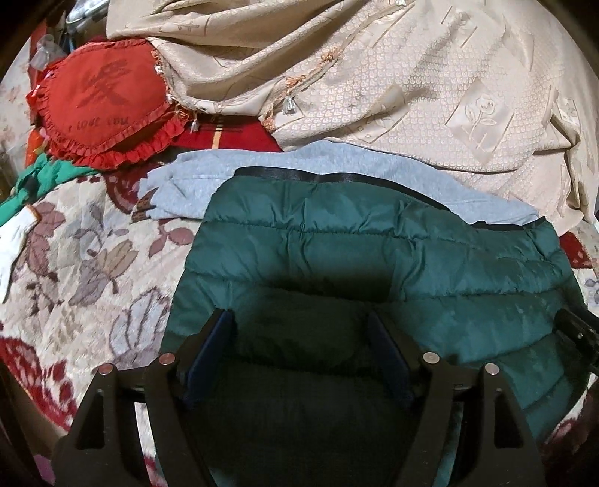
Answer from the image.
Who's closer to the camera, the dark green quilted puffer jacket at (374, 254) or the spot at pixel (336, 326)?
The spot at pixel (336, 326).
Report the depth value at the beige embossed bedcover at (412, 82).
0.278 m.
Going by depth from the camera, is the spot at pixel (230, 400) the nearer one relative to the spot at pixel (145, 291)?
Yep.
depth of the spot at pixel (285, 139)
0.355 m.
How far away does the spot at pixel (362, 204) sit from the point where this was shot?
0.143 m.
